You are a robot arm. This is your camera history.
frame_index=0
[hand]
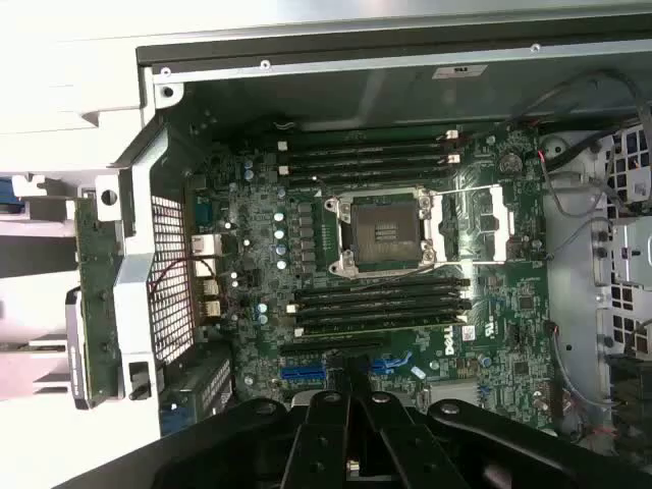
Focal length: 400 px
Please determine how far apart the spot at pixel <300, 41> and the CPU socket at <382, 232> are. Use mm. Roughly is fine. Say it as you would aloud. One hundred eighty-six millimetres.
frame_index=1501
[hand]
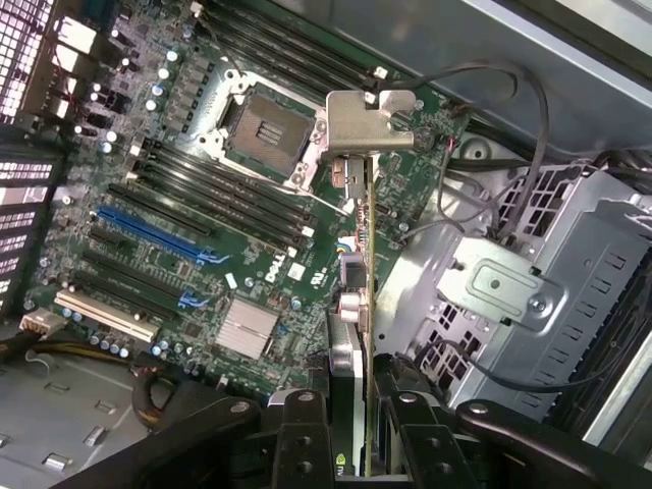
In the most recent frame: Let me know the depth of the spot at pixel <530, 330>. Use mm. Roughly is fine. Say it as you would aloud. Two hundred eighty-one millimetres.
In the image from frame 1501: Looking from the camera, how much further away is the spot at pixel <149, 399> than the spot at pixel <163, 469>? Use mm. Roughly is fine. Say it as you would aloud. Two hundred seventeen millimetres.
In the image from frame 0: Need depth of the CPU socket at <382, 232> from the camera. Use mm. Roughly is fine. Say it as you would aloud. Three hundred fifty millimetres.
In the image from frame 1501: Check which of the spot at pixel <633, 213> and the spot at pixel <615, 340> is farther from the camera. The spot at pixel <615, 340>.
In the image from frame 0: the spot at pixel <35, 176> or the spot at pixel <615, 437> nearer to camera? The spot at pixel <35, 176>.
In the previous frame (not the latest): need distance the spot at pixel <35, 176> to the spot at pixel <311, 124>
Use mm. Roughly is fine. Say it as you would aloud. One hundred ninety-nine millimetres.
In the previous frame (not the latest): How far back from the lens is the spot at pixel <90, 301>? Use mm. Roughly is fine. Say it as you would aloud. Two hundred ninety-four millimetres.
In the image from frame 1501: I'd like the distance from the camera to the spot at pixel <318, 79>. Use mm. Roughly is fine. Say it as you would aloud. Three hundred nineteen millimetres.
